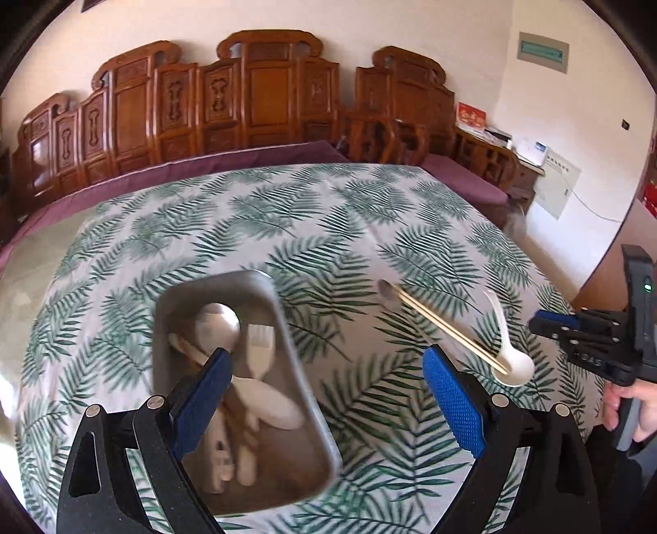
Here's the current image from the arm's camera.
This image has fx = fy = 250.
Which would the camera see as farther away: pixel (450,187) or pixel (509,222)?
pixel (509,222)
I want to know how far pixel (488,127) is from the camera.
1313 mm
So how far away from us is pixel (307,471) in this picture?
163 mm
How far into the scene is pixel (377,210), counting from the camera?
468 mm
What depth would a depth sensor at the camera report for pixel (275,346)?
242 mm
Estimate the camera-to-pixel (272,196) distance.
470 mm
